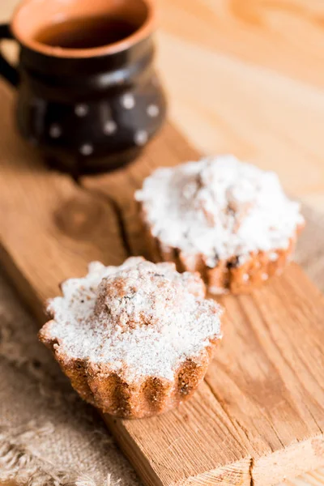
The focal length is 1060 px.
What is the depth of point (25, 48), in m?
0.515
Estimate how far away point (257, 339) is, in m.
0.476
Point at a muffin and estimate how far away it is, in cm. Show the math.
Location: (134, 335)
Edge pixels: (40, 335), (219, 337)
Size in pixels = √((219 - 40)² + (337 - 335)²) = 179 px
Physical size ≈ 7.3 cm
Depth = focal length × physical size / size in pixels = 1060 × 7.3 / 179 = 43.2 cm
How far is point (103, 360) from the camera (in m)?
0.423
